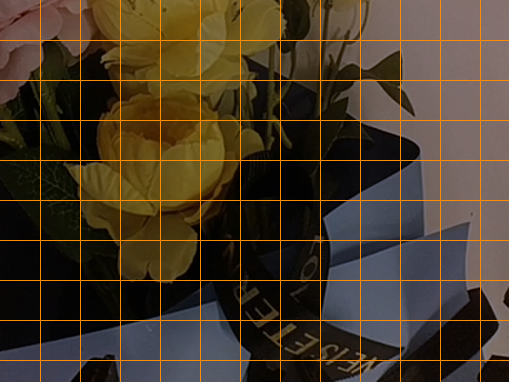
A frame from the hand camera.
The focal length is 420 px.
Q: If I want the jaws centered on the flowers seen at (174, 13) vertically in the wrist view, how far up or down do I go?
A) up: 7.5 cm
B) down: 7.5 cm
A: A
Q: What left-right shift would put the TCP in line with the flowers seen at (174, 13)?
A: left: 1.0 cm
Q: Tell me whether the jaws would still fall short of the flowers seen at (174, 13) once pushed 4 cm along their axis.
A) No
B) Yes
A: B
